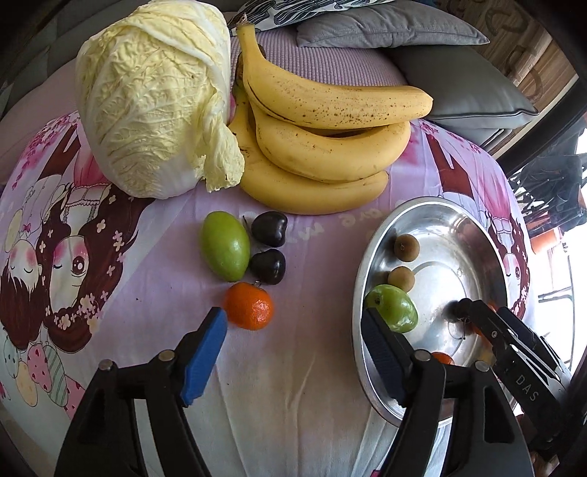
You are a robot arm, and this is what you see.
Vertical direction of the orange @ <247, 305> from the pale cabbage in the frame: down
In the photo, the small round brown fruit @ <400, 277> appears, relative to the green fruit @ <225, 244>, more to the right.
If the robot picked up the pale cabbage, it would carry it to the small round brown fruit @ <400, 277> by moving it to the right in the frame.
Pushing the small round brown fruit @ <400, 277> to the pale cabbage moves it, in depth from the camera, closer
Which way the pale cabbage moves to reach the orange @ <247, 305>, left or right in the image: right.
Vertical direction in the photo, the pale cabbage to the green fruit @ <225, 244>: down.
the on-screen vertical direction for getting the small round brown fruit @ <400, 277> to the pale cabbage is up
